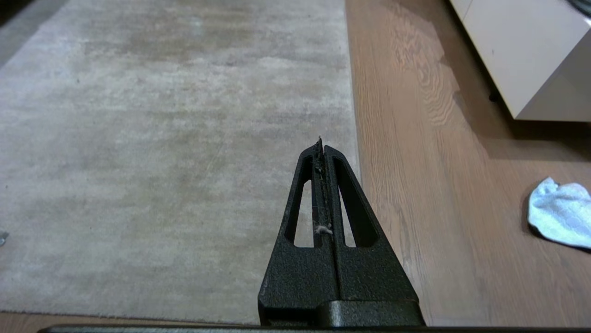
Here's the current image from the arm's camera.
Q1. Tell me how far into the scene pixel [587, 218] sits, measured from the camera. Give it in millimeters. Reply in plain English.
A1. I'd estimate 794 mm.

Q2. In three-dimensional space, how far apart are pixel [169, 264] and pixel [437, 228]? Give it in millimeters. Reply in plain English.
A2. I get 718 mm.

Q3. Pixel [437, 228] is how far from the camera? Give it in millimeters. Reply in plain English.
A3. About 817 mm from the camera.

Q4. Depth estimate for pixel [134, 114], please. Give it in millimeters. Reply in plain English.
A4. It's roughly 1056 mm from the lens.

